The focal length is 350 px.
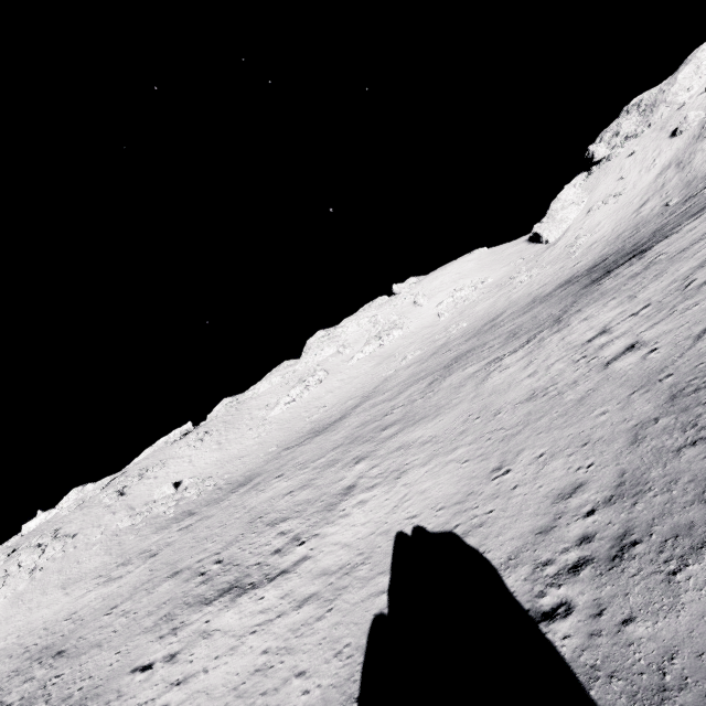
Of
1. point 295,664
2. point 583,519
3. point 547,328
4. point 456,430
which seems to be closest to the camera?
point 583,519

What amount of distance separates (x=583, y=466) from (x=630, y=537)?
325 centimetres

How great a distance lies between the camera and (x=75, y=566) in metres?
34.2

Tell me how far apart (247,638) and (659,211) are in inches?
2109

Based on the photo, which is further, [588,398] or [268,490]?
[268,490]

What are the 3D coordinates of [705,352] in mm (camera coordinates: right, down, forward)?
(11513, -18, 11531)

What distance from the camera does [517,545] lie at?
1026cm

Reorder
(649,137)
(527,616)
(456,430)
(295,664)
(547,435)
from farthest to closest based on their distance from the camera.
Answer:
1. (649,137)
2. (456,430)
3. (547,435)
4. (295,664)
5. (527,616)

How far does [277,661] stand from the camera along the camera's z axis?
11.8 metres

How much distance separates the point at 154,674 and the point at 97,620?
11.2m

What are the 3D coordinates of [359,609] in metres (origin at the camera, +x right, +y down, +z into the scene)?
(0.21, 8.78, 12.08)

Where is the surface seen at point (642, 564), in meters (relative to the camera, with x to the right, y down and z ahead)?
(6.15, 4.49, 7.50)

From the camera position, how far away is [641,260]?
2317cm

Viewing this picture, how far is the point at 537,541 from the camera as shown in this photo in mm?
9945

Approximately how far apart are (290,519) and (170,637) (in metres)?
7.61

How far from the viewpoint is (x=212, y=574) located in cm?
1992

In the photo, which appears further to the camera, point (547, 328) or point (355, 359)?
point (355, 359)

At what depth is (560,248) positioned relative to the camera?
5316 centimetres

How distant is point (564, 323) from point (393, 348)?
3735 cm

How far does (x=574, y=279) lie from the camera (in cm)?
3516

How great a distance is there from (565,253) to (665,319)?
4205 cm

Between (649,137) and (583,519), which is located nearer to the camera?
(583,519)

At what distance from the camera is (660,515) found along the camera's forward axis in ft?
26.7
